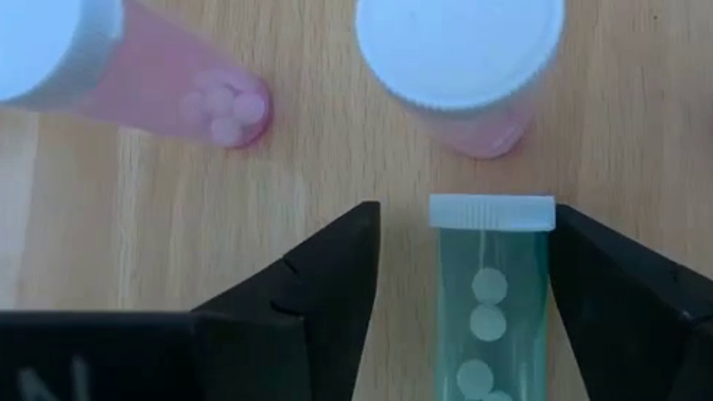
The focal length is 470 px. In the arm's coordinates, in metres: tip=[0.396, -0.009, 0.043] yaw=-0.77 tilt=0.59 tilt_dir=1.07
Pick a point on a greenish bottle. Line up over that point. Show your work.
Greenish bottle: at (490, 300)
Going straight down, the gripper lands at: (465, 226)
Offset right in the image ≈ 0.005 m
Offset up in the image ≈ -0.016 m
Image right, in the arm's axes = (cos(yaw), sin(yaw)) = (cos(-0.77), sin(-0.77)) = (0.718, -0.696)
Image up, in the arm's axes = (-sin(yaw), cos(yaw)) = (0.696, 0.718)
Move = offset right * image right + offset up * image up = 0.005 * (0.718, -0.696) + (-0.016) * (0.696, 0.718) = (-0.008, -0.015) m
New position = tip + move = (0.396, -0.009) + (-0.008, -0.015) = (0.388, -0.024) m
Distance to move = sqrt((-0.008)^2 + (-0.015)^2) = 0.017 m
Lined up to begin with (within 0.02 m)? 0.017 < 0.02, so yes
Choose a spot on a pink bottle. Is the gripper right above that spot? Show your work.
Pink bottle: at (461, 26)
Going straight down, the gripper lands at: (465, 226)
Offset right in the image ≈ 0.005 m
Offset up in the image ≈ 0.022 m
Image right, in the arm's axes = (cos(yaw), sin(yaw)) = (cos(-0.77), sin(-0.77)) = (0.718, -0.696)
Image up, in the arm's axes = (-sin(yaw), cos(yaw)) = (0.696, 0.718)
Move = offset right * image right + offset up * image up = 0.005 * (0.718, -0.696) + 0.022 * (0.696, 0.718) = (0.019, 0.012) m
New position = tip + move = (0.396, -0.009) + (0.019, 0.012) = (0.415, 0.003) m
Distance to move = sqrt(0.019^2 + 0.012^2) = 0.022 m
Lined up (within 0.02 m)? 0.022 >= 0.02, so no
